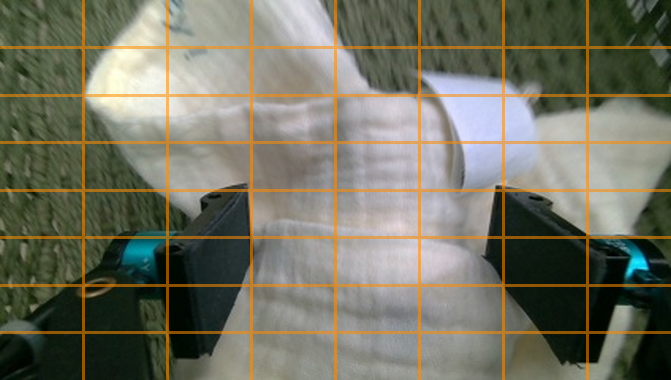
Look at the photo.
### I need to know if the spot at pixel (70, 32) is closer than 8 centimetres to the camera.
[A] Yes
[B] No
[B] No

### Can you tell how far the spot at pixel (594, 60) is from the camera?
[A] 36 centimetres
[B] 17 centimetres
[B] 17 centimetres

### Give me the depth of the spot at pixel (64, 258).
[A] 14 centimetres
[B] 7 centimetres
[A] 14 centimetres

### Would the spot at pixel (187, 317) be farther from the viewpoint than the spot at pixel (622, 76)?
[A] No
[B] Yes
[A] No

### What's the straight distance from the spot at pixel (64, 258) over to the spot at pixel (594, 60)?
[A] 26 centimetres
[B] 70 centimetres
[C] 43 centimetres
[A] 26 centimetres

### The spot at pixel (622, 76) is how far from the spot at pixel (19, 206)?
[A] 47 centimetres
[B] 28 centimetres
[B] 28 centimetres

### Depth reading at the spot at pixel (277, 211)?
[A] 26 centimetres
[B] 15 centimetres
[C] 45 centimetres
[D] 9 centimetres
[B] 15 centimetres

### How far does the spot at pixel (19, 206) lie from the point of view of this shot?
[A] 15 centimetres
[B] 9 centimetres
[A] 15 centimetres

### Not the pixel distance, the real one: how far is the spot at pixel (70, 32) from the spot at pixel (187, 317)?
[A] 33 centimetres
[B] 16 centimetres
[B] 16 centimetres

